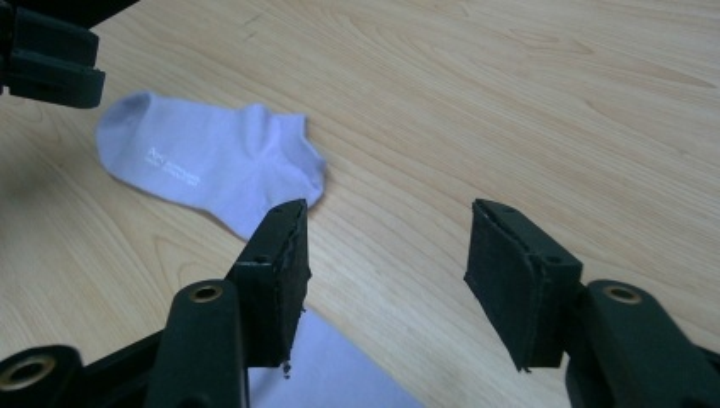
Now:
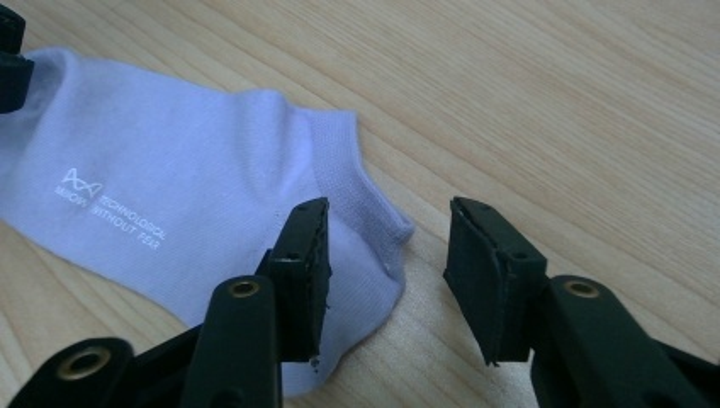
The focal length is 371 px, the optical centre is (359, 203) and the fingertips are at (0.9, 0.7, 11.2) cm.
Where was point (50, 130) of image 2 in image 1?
[142, 129]
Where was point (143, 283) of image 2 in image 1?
[188, 201]
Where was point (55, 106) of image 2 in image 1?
[145, 118]
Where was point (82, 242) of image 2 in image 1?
[157, 183]
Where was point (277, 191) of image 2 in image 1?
[260, 153]
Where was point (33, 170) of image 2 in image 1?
[133, 149]
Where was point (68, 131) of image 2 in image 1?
[151, 130]
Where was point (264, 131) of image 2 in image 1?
[254, 124]
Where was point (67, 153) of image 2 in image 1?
[150, 140]
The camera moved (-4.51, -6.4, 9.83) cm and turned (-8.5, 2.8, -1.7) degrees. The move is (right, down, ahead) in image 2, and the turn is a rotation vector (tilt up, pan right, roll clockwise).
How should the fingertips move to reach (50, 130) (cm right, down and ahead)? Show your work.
Match in image 1: (142, 129)
Lens distortion: small
Without the rotation = (142, 129) rotated by (8.5, -2.8, 1.7) degrees = (110, 59)
Shift in y = 59 - 130 = -71 px
Pixels from centre = 59 - 203 = -144 px
Depth = (focal length * move down - pixels from centre * move ahead) / shift = (371 * (-6.4) - (-144) * 9.83) / (-71) = (-2374.4 - (-1415.52)) / (-71) = -958.88 / (-71) = 13.5 cm
Right of the camera ~ -11.4 cm
Down from the camera ~ -2.7 cm
From the fingertips = (right, down, depth) - fingertips = (-11.4, -2.7, 13.5) - (0.9, 0.7, 11.2) = (-12.3, -3.4, 2.3) cm
Would the fingertips close on that exact spot? no
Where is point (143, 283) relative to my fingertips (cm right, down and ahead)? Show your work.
Match in image 1: (188, 201)
Lens distortion: small
Without the rotation = (188, 201) rotated by (8.5, -2.8, 1.7) degrees = (164, 139)
Shift in y = 139 - 283 = -144 px
Pixels from centre = 139 - 203 = -64 px
Depth = (focal length * move down - pixels from centre * move ahead) / shift = (371 * (-6.4) - (-64) * 9.83) / (-144) = (-2374.4 - (-629.12)) / (-144) = -1745.28 / (-144) = 12.1 cm
Right of the camera = (x - centre x) * depth / focal length = (143 - 359) * 12.1 / 371 = -7.0 cm
Down from the camera = (y - centre y) * depth / focal length = (283 - 203) * 12.1 / 371 = 2.6 cm
From the fingertips = (right, down, depth) - fingertips = (-7.0, 2.6, 12.1) - (0.9, 0.7, 11.2) = (-7.9, 1.9, 0.9) cm
Would the fingertips close on that exact spot? no
